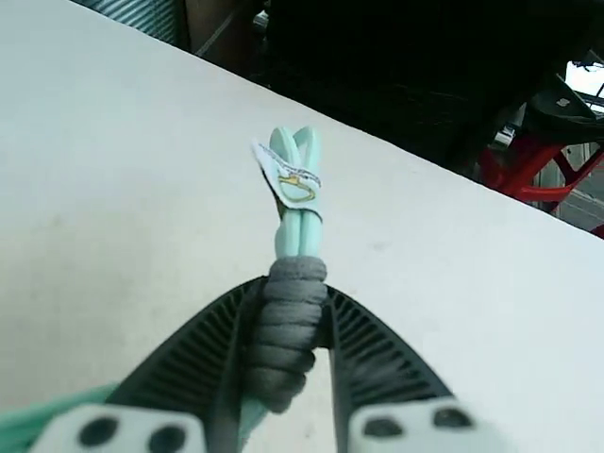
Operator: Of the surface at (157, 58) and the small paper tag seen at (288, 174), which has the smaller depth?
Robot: the small paper tag seen at (288, 174)
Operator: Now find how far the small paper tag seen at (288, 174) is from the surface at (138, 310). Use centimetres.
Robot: about 22.5 cm
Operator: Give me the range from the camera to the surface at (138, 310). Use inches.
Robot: about 12.6 in
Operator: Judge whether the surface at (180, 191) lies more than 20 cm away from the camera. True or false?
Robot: true
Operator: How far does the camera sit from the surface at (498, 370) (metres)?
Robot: about 0.393 m
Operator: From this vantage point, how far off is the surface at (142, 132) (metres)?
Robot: about 0.416 m
